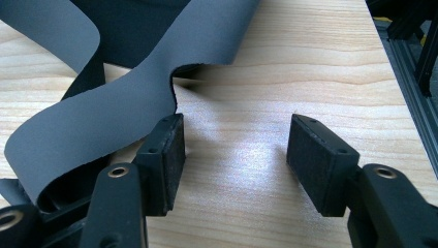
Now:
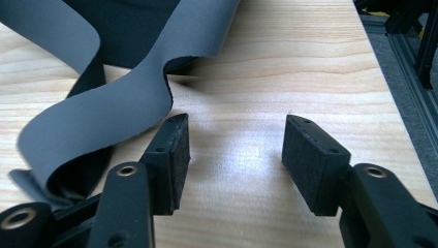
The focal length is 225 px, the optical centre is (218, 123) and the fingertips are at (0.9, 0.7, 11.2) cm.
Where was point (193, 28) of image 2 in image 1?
[207, 32]
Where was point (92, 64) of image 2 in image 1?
[91, 63]
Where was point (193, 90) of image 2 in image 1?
[199, 95]
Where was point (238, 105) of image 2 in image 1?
[246, 114]
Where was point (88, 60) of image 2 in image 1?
[86, 58]
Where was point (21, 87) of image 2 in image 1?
[13, 84]
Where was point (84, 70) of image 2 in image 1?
[82, 69]
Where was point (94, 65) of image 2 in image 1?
[93, 64]
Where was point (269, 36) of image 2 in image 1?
[279, 40]
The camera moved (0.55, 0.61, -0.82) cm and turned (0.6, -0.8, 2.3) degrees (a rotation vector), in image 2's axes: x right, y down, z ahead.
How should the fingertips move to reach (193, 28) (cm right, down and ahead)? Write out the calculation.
Match in image 1: (207, 32)
Lens distortion: small
Without the rotation = (207, 32) rotated by (-0.6, 0.8, -2.3) degrees = (207, 35)
Shift in x = 207 - 193 = 14 px
Pixels from centre = 207 - 218 = -11 px
Depth = (focal length * move right - pixels from centre * move ahead) / shift = (225 * 0.55 - (-11) * (-0.82)) / 14 = (123.75 - 9.02) / 14 = 114.73 / 14 = 8.2 cm
Right of the camera = (x - centre x) * depth / focal length = (193 - 218) * 8.2 / 225 = -0.9 cm
Down from the camera = (y - centre y) * depth / focal length = (28 - 123) * 8.2 / 225 = -3.5 cm
From the fingertips = (right, down, depth) - fingertips = (-0.9, -3.5, 8.2) - (0.9, 0.7, 11.2) = (-1.8, -4.2, -3.0) cm
Between the fingers? no
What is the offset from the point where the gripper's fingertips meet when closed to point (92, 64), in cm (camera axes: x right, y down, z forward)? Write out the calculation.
Match in image 1: (91, 63)
Lens distortion: small
Without the rotation = (91, 63) rotated by (-0.6, 0.8, -2.3) degrees = (93, 71)
Shift in y = 71 - 64 = 7 px, too small to triangulate
Estimated depth ~ 13.7 cm
Right of the camera = (x - centre x) * depth / focal length = (92 - 218) * 13.7 / 225 = -7.7 cm
Down from the camera = (y - centre y) * depth / focal length = (64 - 123) * 13.7 / 225 = -3.6 cm
From the fingertips = (right, down, depth) - fingertips = (-7.7, -3.6, 13.7) - (0.9, 0.7, 11.2) = (-8.6, -4.3, 2.5) cm
Between the fingers? no
